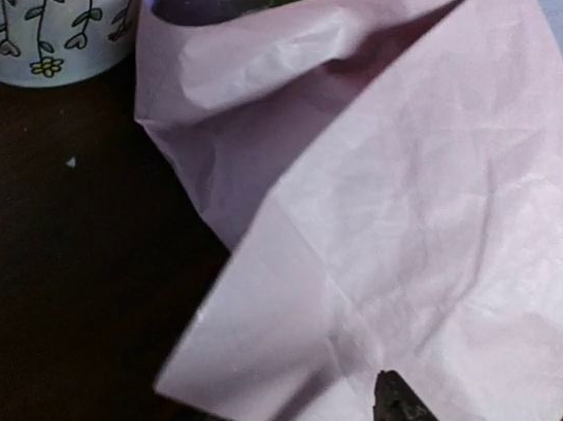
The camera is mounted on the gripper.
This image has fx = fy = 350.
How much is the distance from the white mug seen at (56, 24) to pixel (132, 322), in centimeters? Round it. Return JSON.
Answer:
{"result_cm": 10}
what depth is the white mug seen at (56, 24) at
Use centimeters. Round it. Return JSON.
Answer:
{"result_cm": 8}
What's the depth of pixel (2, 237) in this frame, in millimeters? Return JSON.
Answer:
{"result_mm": 88}
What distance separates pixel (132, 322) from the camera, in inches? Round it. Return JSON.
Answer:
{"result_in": 4}
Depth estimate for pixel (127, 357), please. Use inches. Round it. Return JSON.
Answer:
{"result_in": 4}
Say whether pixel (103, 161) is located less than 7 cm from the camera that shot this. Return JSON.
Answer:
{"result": false}
